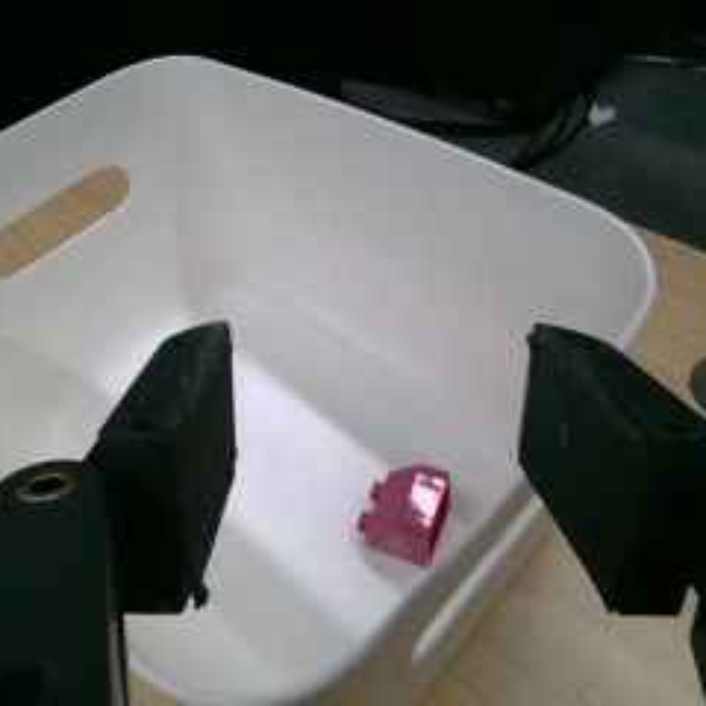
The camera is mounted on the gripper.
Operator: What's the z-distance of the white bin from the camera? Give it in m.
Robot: 0.320 m.
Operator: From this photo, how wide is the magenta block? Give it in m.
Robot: 0.032 m.
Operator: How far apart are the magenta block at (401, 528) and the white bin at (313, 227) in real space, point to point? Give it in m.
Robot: 0.150 m.
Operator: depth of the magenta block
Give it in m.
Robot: 0.265 m.
